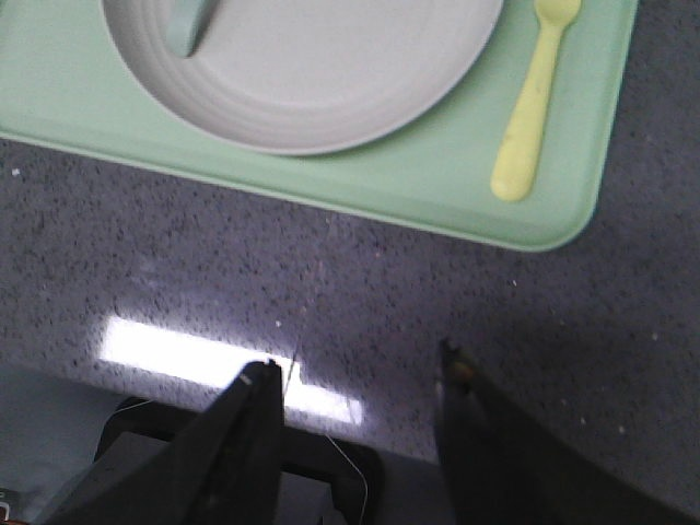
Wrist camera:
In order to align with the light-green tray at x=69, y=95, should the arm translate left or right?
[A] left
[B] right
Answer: [A] left
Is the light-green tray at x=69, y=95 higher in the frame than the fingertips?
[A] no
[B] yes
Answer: [B] yes
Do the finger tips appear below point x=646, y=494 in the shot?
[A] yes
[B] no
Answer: [B] no
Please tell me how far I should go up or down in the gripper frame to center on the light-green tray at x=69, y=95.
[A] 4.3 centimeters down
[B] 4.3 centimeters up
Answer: [B] 4.3 centimeters up
